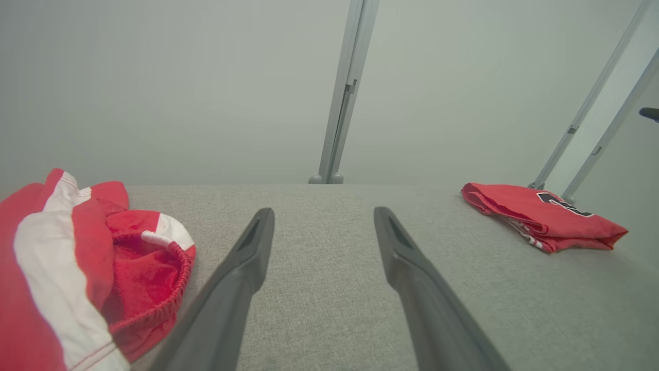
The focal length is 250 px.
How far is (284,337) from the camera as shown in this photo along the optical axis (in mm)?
177

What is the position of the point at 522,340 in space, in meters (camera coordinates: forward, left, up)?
(0.208, -0.163, -0.134)

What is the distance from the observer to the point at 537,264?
30.9cm

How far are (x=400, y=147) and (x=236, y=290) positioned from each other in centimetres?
78.7

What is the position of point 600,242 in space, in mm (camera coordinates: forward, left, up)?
(386, -432, -97)

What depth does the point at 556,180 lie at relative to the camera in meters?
1.116

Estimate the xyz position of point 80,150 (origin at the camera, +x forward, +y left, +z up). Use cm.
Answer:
(50.7, 51.3, 6.4)

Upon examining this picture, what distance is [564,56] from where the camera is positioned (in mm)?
817

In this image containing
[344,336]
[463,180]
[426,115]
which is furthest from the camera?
[463,180]

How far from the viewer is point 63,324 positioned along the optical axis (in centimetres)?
10.2

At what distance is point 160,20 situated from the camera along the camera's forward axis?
449 mm

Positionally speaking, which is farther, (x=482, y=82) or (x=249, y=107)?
(x=482, y=82)

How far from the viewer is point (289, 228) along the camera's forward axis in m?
0.286

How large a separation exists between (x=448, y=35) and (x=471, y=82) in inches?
6.93

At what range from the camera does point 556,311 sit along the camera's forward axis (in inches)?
9.61

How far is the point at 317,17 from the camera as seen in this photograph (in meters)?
0.537

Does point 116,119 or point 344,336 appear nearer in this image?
point 344,336

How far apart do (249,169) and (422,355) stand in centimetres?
64.6

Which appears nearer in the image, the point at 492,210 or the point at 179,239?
the point at 179,239

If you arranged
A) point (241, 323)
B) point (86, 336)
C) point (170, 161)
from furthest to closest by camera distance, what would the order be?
1. point (170, 161)
2. point (86, 336)
3. point (241, 323)

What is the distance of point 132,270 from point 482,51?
898 millimetres

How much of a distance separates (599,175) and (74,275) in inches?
55.47

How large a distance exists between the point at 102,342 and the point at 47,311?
0.031 metres
